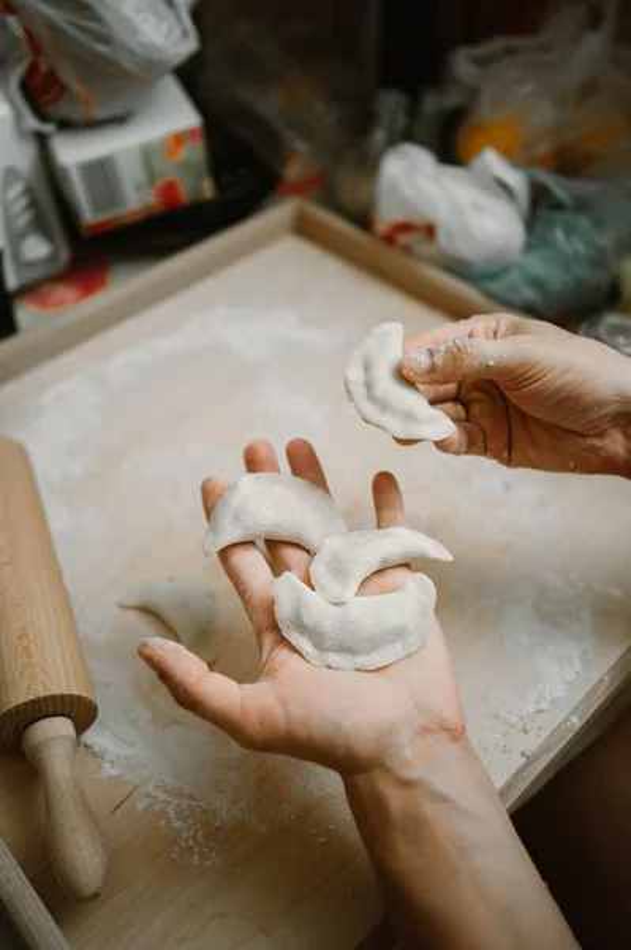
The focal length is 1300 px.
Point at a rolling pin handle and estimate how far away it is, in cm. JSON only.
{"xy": [67, 809], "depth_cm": 79.5}
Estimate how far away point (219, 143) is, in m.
1.27
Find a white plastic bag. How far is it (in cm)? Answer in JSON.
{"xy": [451, 208], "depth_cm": 118.3}
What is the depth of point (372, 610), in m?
0.83
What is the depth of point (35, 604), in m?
0.88
